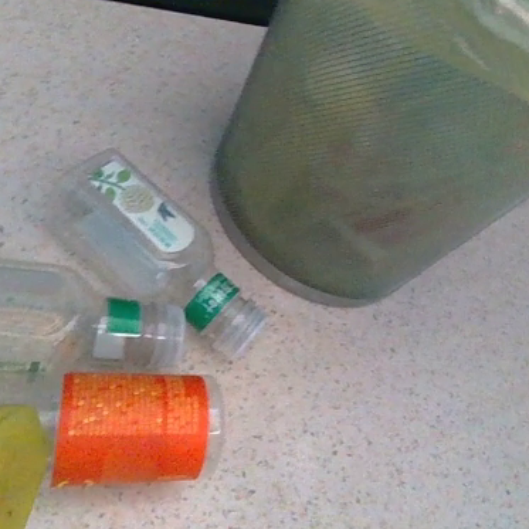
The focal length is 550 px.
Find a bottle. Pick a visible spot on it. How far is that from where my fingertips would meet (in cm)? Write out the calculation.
Where the fingertips would meet: at (313, 436), depth ≈ 9.3 cm
Bottle: at (112, 219), depth ≈ 34.8 cm
Forward = object depth − fingertip depth = 34.8 − 9.3 = 25.5 cm
Right of the fingertips ≈ -12.3 cm
Down from the fingertips ≈ -4.3 cm
Total distance = √(forward² + right² + down²) = √(25.5² + (-12.3)² + (-4.3)²) = 28.6 cm
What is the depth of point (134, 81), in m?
0.50
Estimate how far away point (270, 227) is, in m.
0.41
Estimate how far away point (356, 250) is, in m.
0.40
